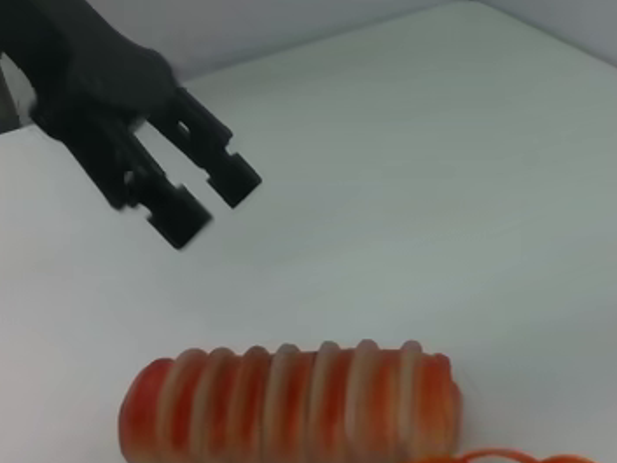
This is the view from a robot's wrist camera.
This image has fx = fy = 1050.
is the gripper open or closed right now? it's open
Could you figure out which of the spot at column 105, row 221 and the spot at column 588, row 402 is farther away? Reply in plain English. It would be the spot at column 105, row 221.
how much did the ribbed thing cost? can't tell from the photo
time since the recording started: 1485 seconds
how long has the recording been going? it's been going for 1485 seconds.
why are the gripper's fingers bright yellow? they're not yellow, they're black
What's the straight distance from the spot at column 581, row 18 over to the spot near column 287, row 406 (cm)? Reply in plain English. roughly 44.8 cm
